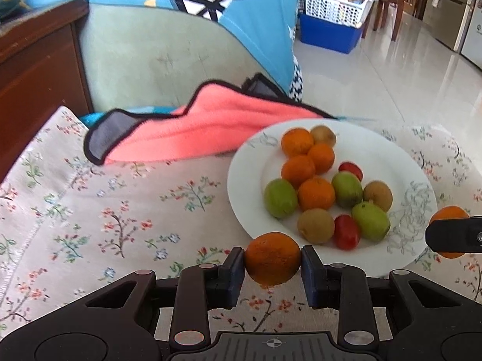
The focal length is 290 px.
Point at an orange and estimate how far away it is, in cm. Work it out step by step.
Position in the image: (273, 255)
Edge pixels: (265, 233), (279, 284)
Size in pixels = √((279 - 265)² + (284 - 233)²) = 53 px
Actual size ≈ 2.5 cm
Depth = focal length × actual size / size in pixels = 290 × 2.5 / 53 = 13.7 cm
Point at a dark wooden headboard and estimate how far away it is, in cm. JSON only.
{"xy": [40, 65], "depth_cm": 24.2}
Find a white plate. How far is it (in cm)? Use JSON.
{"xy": [258, 161], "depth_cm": 28.7}
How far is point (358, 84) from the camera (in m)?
1.297
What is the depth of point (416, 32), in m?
2.695
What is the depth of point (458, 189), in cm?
30.7
